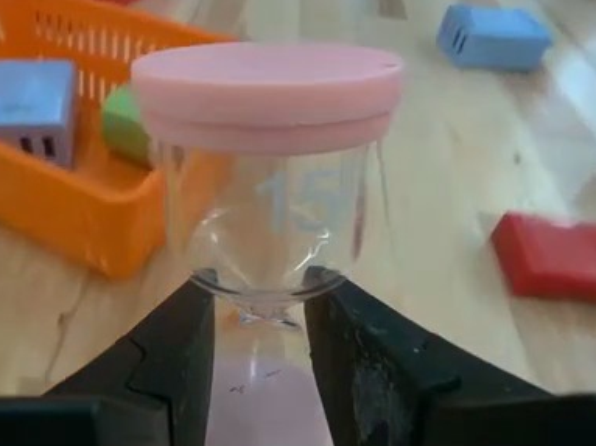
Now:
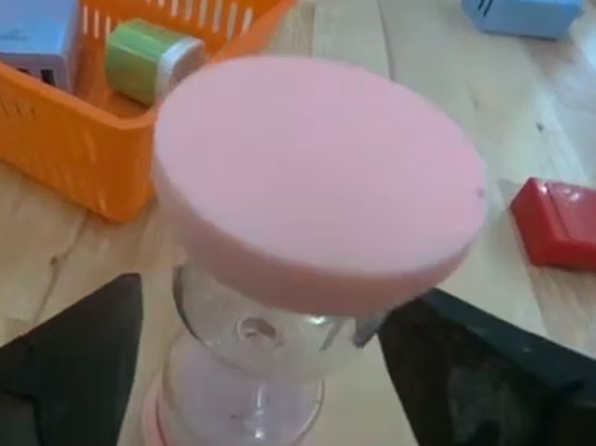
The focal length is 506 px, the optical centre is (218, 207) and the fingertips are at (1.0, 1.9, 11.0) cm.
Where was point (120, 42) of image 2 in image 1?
[115, 107]
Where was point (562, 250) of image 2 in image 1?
[539, 281]
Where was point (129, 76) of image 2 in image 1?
[125, 138]
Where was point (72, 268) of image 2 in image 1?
[78, 324]
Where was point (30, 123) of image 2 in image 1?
[34, 195]
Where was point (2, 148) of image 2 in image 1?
[9, 216]
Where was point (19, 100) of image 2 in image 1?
[23, 176]
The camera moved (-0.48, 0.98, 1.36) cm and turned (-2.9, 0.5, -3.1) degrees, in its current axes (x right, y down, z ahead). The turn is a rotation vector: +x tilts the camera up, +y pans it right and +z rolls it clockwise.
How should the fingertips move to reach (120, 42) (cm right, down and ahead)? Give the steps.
Same point in image 1: (115, 107)
Lens distortion: small
With the camera's turn undone = (115, 107) rotated by (2.9, -0.5, 3.1) degrees = (115, 74)
Parallax in y = 74 − 42 = 32 px
Pixels from centre = 74 − 207 = -133 px
Depth = (focal length × move down − pixels from centre × move ahead) / parallax = (506 × 0.98 − (-133) × 1.36) / 32 = (495.88 − (-180.88)) / 32 = 676.76 / 32 = 21.1 cm
Right of the camera = (x − centre x) × depth / focal length = (120 − 218) × 21.1 / 506 = -4.1 cm
Down from the camera = (y − centre y) × depth / focal length = (42 − 207) × 21.1 / 506 = -6.9 cm
Offset = (right, down, depth) − fingertips = (-4.1, -6.9, 21.1) − (1.0, 1.9, 11.0) = (-5.1, -8.8, 10.1) cm
Is that point where the fingertips would close? no
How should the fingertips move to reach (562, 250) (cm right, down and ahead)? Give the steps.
Same point in image 1: (539, 281)
Lens distortion: small
With the camera's turn undone = (539, 281) rotated by (2.9, -0.5, 3.1) degrees = (527, 272)
Parallax in x = 527 − 562 = -35 px
Pixels from centre = 527 − 218 = 309 px
Depth = (focal length × move right − pixels from centre × move ahead) / parallax = (506 × (-0.48) − 309 × 1.36) / (-35) = (-242.88 − 420.24) / (-35) = -663.12 / (-35) = 18.9 cm
Right of the camera ≈ 13.0 cm
Down from the camera ≈ 1.7 cm
Offset = (right, down, depth) − fingertips = (13.0, 1.7, 18.9) − (1.0, 1.9, 11.0) = (12.0, -0.2, 7.9) cm
Is that point where the fingertips would close? no
